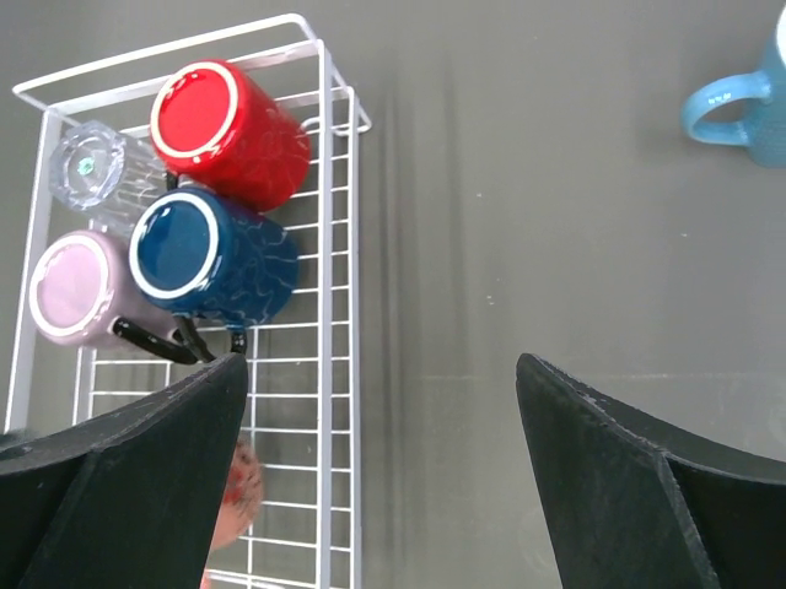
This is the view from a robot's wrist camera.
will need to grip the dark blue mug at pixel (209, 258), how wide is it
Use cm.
Approximately 11.4 centimeters.

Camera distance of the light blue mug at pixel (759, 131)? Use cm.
Approximately 29.0 centimeters.

